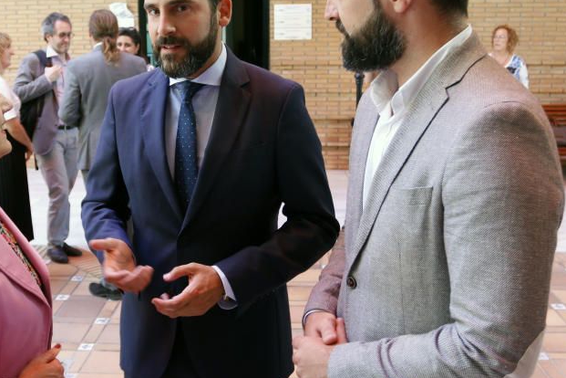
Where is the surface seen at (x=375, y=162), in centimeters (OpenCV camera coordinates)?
(19, -6, 143)

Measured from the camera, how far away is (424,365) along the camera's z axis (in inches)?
46.1

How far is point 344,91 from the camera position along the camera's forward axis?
10088 mm

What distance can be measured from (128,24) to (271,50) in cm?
211

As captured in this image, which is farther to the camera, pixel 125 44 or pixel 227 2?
pixel 125 44

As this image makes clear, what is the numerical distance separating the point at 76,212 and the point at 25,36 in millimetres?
3906

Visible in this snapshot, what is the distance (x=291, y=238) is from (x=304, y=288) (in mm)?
3385

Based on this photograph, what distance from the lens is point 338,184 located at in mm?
9240

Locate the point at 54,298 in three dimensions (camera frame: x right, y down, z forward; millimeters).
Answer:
(-1624, 775, 4728)

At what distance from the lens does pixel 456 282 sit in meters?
1.15

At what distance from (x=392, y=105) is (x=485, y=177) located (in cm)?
30

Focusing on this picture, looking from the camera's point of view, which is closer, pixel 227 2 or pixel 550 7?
pixel 227 2

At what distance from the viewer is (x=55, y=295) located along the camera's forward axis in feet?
16.2

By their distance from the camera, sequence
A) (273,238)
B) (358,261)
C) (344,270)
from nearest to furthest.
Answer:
(358,261) → (344,270) → (273,238)

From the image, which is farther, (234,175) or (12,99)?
(12,99)

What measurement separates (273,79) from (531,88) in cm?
885

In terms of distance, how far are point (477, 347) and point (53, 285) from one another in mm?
4492

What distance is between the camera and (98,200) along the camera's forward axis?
6.80 ft

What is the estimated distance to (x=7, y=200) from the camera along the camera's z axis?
191 inches

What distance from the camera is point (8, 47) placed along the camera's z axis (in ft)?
16.4

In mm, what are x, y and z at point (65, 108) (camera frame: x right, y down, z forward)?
(-1657, -615, 5060)

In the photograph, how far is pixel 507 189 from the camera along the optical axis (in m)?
1.08

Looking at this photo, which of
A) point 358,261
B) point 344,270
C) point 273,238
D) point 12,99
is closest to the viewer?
point 358,261
